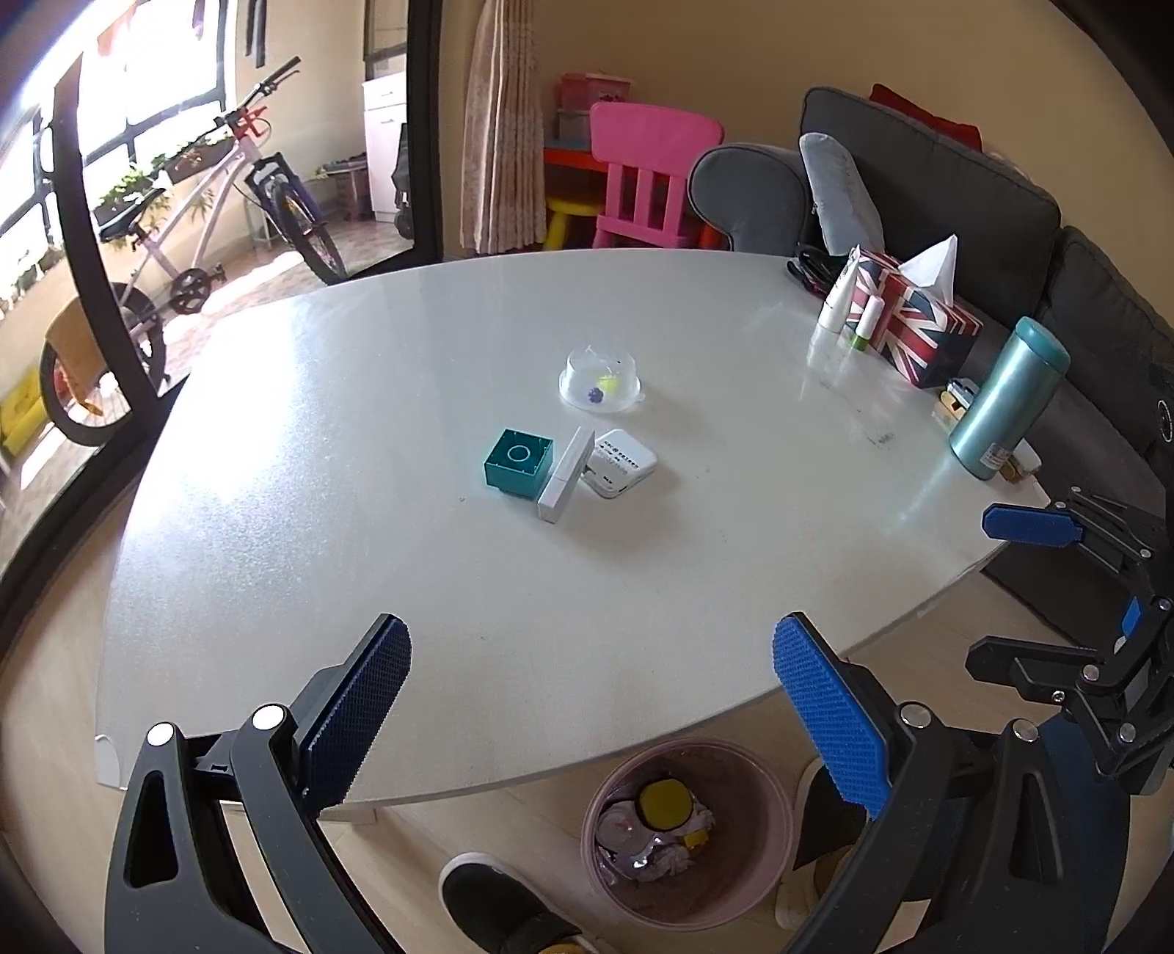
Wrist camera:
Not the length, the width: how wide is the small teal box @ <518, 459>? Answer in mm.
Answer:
The small teal box @ <518, 459> has a width of 38 millimeters.
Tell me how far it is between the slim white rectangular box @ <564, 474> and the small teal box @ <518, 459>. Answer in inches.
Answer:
The direct distance between the slim white rectangular box @ <564, 474> and the small teal box @ <518, 459> works out to 1.2 inches.
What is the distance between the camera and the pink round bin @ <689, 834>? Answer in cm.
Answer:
The pink round bin @ <689, 834> has a depth from the camera of 46.9 centimeters.
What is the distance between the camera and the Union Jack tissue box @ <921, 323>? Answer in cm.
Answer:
The Union Jack tissue box @ <921, 323> has a depth from the camera of 37.2 centimeters.
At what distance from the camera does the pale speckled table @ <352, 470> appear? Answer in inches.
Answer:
The pale speckled table @ <352, 470> appears at a camera distance of 10.6 inches.
